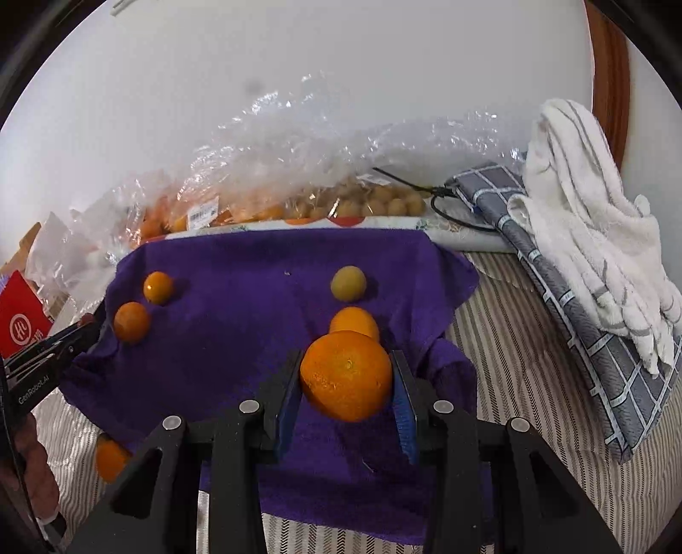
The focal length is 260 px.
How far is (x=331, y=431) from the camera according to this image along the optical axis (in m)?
0.134

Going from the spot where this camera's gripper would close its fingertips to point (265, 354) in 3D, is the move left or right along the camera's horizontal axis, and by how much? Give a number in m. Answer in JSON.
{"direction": "left", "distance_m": 0.058}

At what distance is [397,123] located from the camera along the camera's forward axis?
0.706 feet

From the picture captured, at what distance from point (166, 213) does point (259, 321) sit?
0.868 ft

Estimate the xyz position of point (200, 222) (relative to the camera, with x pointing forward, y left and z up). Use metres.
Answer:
(0.291, 0.186, 0.086)

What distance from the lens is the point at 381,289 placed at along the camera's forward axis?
0.662 ft

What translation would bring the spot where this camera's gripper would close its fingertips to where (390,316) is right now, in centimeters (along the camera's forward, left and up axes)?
(5.5, -3.0, 1.7)

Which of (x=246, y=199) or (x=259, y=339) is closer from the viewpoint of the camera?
(x=259, y=339)

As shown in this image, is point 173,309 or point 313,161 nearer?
point 173,309

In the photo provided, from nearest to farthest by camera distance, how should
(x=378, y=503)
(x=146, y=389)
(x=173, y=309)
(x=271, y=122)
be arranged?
(x=378, y=503), (x=146, y=389), (x=173, y=309), (x=271, y=122)

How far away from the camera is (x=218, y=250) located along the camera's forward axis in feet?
0.782

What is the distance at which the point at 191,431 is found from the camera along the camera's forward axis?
2.52 inches

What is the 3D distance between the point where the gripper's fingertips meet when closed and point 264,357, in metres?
0.074

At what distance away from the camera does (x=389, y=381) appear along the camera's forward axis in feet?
0.325

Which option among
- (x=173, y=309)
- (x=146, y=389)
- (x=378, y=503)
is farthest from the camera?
(x=173, y=309)

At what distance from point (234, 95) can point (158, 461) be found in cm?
40.0

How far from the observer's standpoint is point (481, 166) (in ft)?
0.787

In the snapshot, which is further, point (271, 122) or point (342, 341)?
point (271, 122)

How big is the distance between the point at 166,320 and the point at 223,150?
0.231 meters

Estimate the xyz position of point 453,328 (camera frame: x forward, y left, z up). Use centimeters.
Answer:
(18.2, -8.0, -2.8)

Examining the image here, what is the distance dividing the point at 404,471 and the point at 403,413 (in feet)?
0.200

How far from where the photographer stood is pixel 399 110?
0.833ft

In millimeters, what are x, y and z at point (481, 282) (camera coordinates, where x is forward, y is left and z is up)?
(211, -120, 6)

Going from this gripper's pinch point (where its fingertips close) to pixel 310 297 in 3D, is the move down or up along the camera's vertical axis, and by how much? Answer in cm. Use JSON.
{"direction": "up", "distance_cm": 3.0}

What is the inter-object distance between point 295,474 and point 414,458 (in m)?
0.088

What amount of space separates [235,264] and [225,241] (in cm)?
2.5

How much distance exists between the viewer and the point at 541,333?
16.6 cm
